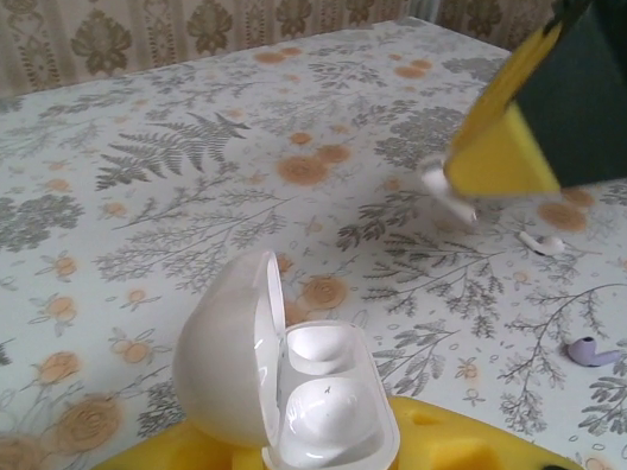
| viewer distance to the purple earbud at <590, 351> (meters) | 0.259 |
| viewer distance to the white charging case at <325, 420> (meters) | 0.071 |
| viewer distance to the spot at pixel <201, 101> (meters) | 0.492 |
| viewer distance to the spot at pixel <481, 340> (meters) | 0.273 |
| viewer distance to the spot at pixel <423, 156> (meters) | 0.437 |
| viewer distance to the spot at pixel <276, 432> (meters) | 0.068 |
